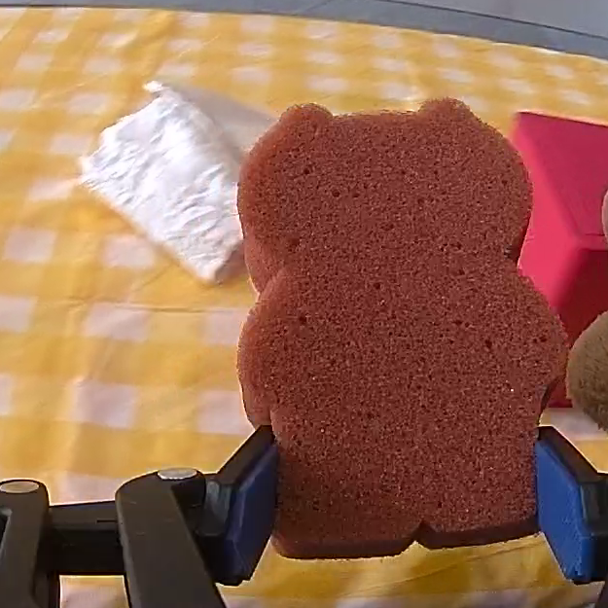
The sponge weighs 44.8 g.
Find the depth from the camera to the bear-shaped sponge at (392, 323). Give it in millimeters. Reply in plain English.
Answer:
Roughly 147 millimeters from the viewpoint.
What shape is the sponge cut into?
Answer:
It is cut into the shape of a bear, with two rounded ears at the top.
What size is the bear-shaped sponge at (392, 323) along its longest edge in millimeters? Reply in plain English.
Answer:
Roughly 94 millimeters.
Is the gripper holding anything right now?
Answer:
Yes, it is holding a reddish-brown sponge between its jaws.
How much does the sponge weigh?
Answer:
44.8 g
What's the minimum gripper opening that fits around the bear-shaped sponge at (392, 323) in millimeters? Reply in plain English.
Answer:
My estimate is 66 millimeters.
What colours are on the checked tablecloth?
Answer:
Yellow and white
